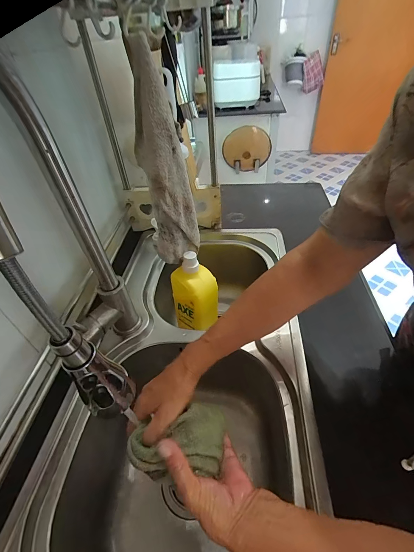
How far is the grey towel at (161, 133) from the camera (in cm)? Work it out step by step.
Opposite edges: (131, 33), (181, 256)
Physical size ~ 37.8 cm
Apparent size = sqrt((181 - 131)**2 + (256 - 33)**2) = 229 px
Focal length ~ 270 px
Depth = focal length * physical size / apparent size = 270 * 37.8 / 229 = 44.6 cm
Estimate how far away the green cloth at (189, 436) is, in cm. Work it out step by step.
Opposite edges: (127, 442), (224, 442)
Physical size ~ 11.8 cm
Apparent size = 224 - 127 = 97 px
Depth = focal length * physical size / apparent size = 270 * 11.8 / 97 = 32.8 cm
